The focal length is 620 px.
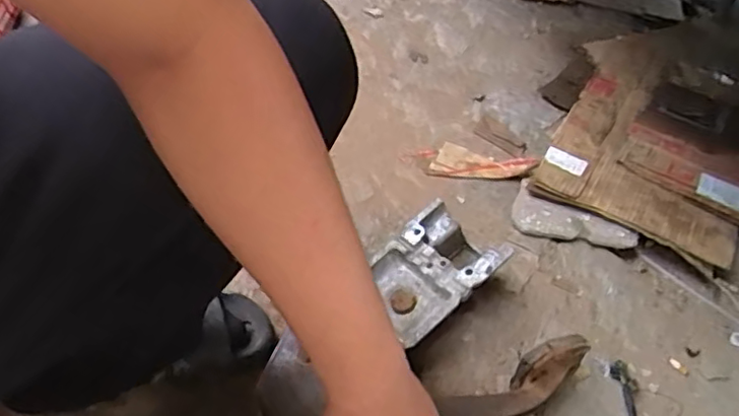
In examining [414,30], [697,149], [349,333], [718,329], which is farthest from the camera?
[414,30]

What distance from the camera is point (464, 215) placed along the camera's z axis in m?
0.96

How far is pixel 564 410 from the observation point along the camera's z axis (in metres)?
0.73

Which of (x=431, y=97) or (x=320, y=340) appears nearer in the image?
(x=320, y=340)

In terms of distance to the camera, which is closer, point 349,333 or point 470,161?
point 349,333

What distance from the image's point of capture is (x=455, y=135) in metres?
1.07

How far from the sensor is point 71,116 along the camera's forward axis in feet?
1.24

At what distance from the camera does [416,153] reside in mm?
1046

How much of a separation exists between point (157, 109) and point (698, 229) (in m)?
0.80

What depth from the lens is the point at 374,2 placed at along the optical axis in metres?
1.35

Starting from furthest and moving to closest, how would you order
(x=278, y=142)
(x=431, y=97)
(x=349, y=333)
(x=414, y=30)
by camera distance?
(x=414, y=30)
(x=431, y=97)
(x=349, y=333)
(x=278, y=142)

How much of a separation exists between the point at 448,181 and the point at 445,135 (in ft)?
0.35

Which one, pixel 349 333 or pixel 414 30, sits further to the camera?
pixel 414 30

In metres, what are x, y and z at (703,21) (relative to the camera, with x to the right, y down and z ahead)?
(0.664, -0.370, 1.230)

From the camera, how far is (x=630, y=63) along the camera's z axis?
1.17 m

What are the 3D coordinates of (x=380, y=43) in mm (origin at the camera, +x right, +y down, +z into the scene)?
(22, -337, 1264)

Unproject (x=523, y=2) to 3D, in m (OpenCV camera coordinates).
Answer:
(0.340, -0.454, 1.367)

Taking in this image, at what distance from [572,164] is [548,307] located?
0.24m

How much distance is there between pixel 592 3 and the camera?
1338mm

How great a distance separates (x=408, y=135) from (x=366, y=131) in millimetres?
73

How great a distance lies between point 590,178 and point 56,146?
76.4 centimetres

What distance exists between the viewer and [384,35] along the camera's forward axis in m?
1.29

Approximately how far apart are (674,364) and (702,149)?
0.39 meters
